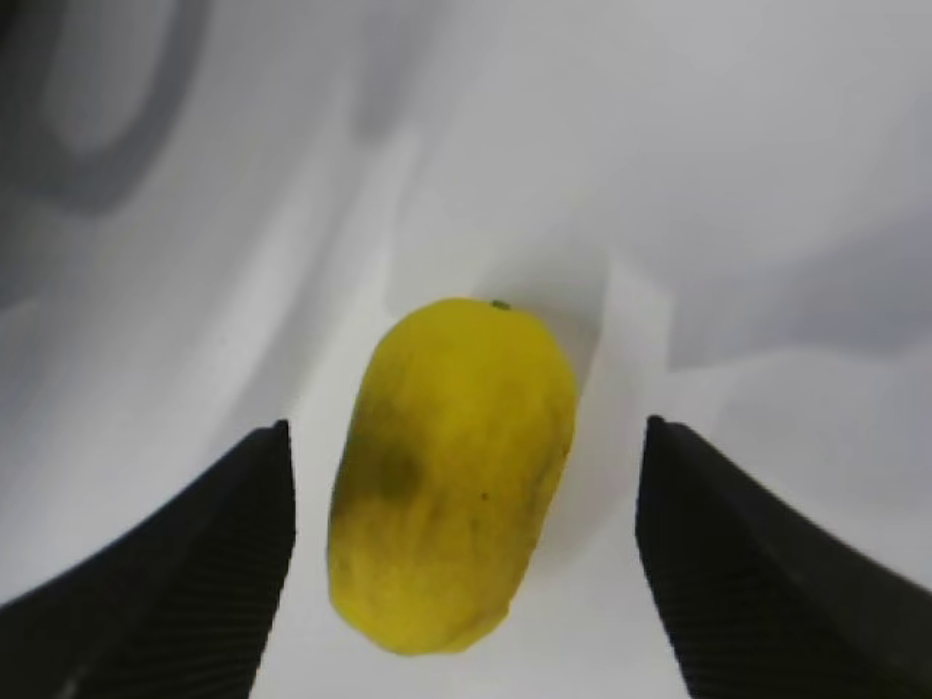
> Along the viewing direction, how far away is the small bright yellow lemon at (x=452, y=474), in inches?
4.4 in
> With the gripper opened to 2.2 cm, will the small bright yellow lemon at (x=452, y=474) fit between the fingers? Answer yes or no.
no
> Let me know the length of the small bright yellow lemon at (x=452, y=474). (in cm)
6.2 cm
